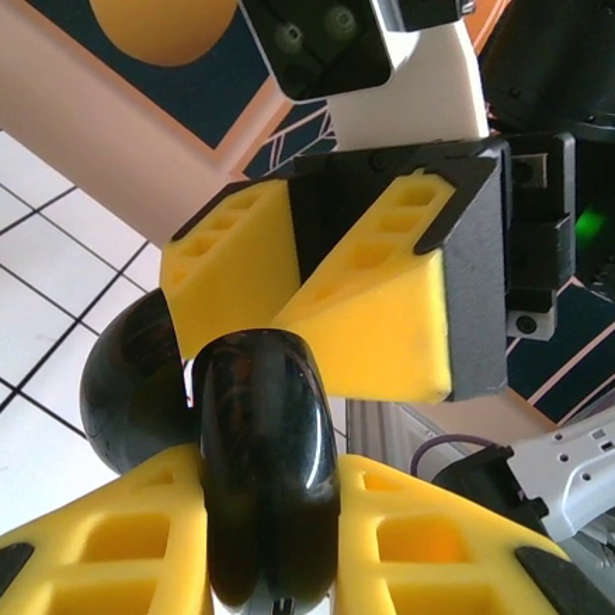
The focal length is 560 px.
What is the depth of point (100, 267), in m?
0.54
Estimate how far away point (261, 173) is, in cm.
67.1
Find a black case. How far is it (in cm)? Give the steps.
Location: (261, 475)
Endpoints: (201, 473), (337, 470)
Span in pixels = √((337 - 201)² + (473 - 470)²) = 136 px
True span ≈ 1.8 cm
Depth = focal length · true span / span in pixels = 560 · 1.8 / 136 = 7.4 cm
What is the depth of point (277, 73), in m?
0.17
